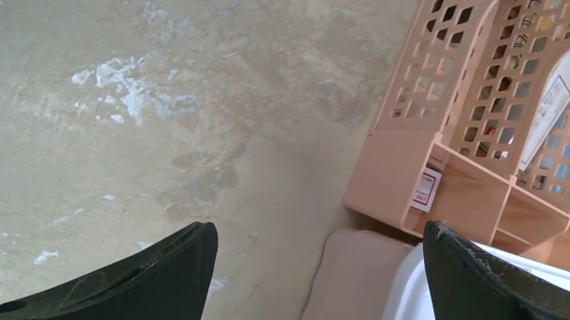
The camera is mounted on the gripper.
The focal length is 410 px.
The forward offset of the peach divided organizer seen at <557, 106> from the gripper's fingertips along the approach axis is 208 mm.
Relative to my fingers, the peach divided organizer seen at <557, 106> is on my right.
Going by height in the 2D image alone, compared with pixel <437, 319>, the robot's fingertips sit higher.
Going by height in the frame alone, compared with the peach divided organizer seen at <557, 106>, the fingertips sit lower.
